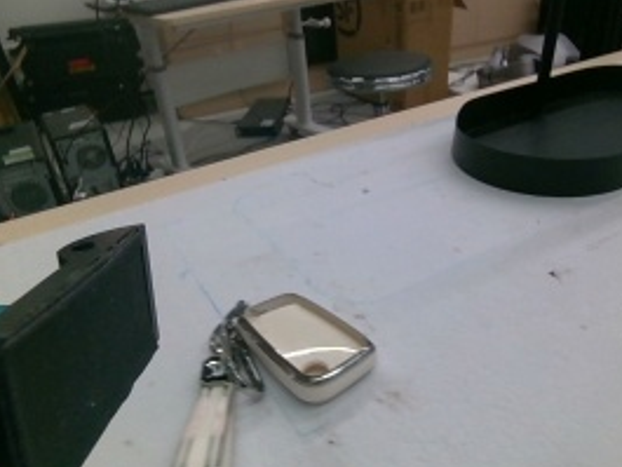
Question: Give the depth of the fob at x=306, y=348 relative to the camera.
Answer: 23.6 centimeters

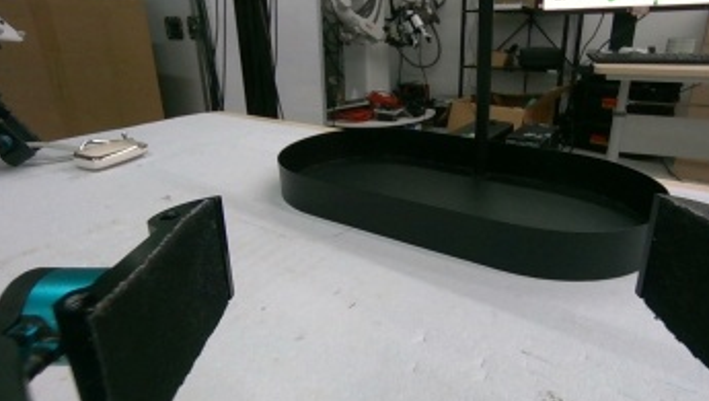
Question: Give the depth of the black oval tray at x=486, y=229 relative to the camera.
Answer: 24.1 centimeters

